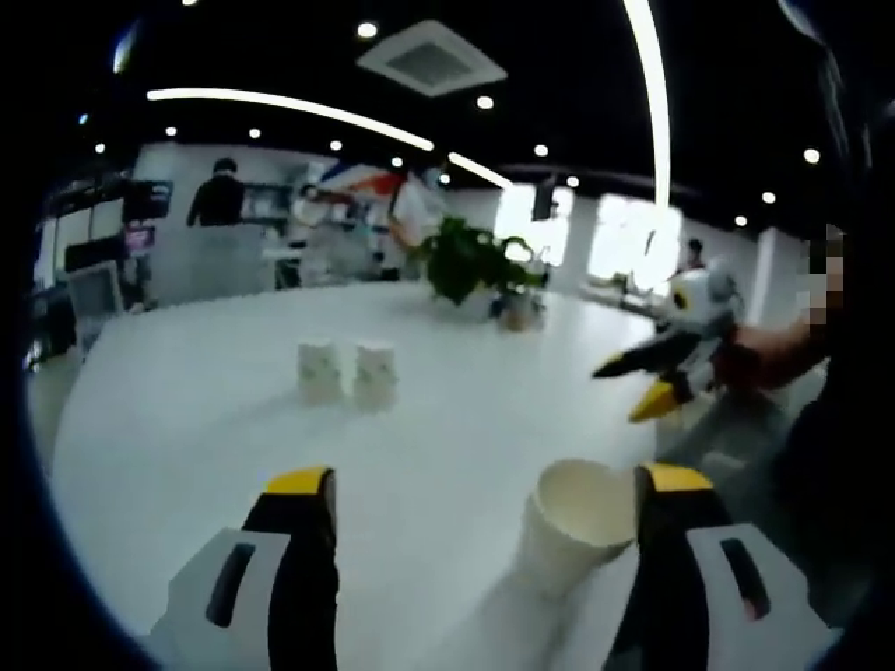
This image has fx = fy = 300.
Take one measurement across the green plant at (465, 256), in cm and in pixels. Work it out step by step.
True span ≈ 29.7 cm
Edges: (427, 267), (525, 241)
Span in the image = sqrt((525 - 427)^2 + (267 - 241)^2) = 101 px
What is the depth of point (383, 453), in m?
0.298
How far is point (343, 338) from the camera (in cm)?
59.3
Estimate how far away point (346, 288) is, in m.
1.108
